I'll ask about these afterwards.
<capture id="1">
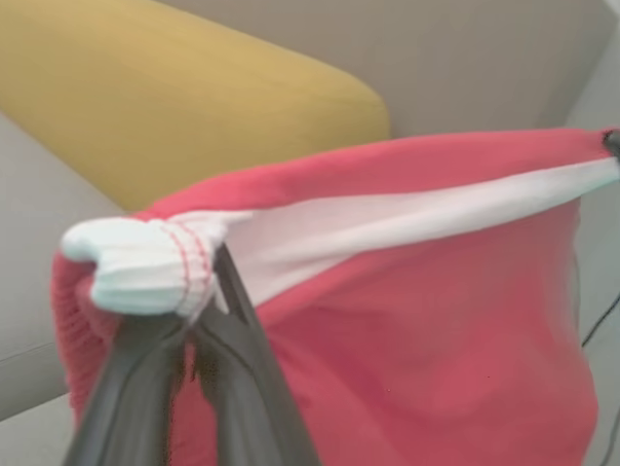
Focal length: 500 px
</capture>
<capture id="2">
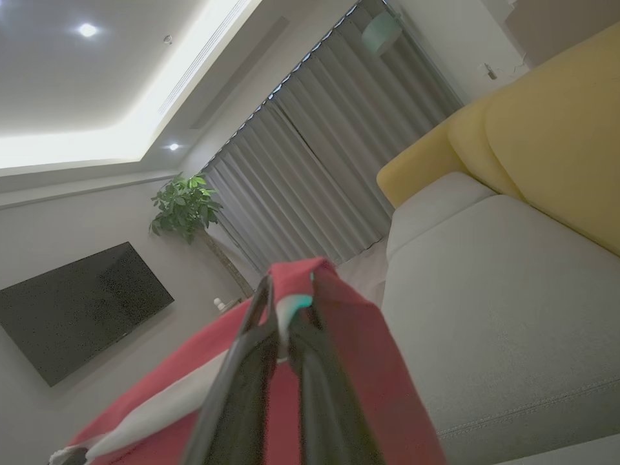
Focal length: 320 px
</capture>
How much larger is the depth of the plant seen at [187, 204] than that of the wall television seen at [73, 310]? about 1180 mm
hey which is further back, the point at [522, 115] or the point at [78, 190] the point at [78, 190]
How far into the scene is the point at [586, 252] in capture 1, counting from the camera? about 1103 mm
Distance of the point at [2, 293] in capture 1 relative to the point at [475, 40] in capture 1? about 823 mm
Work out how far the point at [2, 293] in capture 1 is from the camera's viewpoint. about 543 mm
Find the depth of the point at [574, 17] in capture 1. about 824 mm
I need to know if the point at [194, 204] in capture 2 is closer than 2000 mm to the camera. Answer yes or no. no
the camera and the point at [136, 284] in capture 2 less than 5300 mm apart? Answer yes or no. yes
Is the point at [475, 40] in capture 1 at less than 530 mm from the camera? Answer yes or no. no
